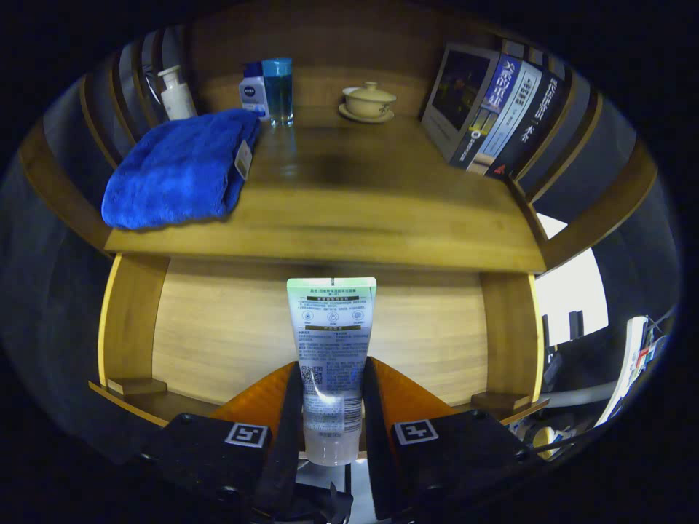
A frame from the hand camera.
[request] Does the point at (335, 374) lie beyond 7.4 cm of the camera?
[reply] yes
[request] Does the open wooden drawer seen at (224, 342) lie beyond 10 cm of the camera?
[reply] yes
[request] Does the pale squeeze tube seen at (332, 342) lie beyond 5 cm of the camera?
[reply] yes
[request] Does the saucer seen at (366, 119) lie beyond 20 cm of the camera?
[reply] yes
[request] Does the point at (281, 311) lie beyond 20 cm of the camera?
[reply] yes
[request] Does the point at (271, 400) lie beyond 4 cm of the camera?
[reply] yes
